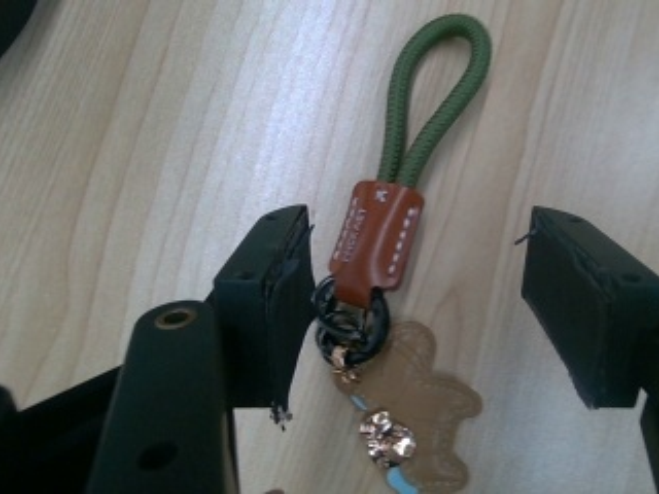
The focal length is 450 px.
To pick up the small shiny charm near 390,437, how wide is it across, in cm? Probably around 1.9 cm.
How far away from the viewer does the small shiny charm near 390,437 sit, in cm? Its depth is about 14.9 cm.
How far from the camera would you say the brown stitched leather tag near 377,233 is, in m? Close to 0.139 m.
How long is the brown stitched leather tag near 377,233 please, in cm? Somewhere around 4.0 cm.
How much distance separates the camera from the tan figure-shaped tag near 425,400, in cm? Estimated at 14.9 cm.
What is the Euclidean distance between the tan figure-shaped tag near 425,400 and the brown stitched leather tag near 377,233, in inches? 2.3 in or so.
